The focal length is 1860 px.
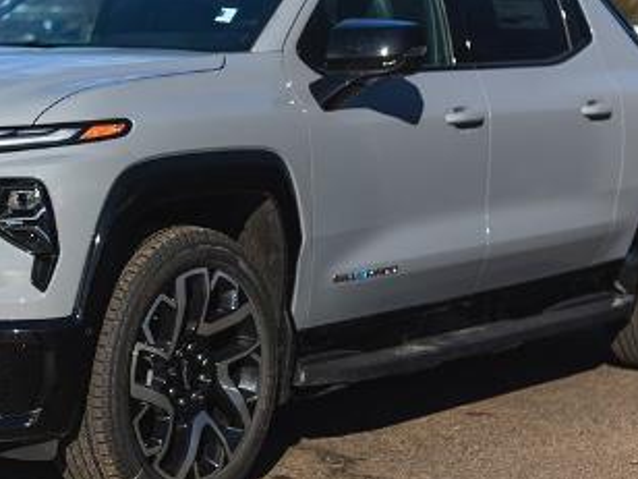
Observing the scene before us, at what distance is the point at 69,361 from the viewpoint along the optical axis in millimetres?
5268

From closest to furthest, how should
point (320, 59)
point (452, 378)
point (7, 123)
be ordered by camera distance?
point (7, 123) < point (320, 59) < point (452, 378)

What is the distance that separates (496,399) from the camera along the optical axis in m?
7.96

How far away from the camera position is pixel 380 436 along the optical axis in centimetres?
710

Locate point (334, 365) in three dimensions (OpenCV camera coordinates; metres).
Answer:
(0.05, 0.43, 6.36)

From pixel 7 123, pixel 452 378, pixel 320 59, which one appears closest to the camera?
pixel 7 123

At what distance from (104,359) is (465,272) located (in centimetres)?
194

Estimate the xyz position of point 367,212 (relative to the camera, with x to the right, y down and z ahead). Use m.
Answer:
(0.17, -0.09, 6.37)

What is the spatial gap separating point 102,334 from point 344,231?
1.16 meters

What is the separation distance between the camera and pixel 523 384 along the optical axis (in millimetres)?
8365

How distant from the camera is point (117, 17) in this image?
255 inches

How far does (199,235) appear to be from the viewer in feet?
18.9

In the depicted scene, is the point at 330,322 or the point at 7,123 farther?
the point at 330,322

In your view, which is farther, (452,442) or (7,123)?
(452,442)

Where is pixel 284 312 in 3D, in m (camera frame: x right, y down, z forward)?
(-0.11, 0.24, 6.16)

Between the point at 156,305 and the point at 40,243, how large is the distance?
52 cm

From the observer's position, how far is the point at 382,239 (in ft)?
21.2

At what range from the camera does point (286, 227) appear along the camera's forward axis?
611 cm

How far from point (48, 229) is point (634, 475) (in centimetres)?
249

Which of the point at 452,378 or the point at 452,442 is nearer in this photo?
the point at 452,442

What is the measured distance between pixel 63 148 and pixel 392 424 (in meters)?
2.53

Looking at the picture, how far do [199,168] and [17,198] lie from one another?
66cm

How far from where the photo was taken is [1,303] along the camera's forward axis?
5167mm
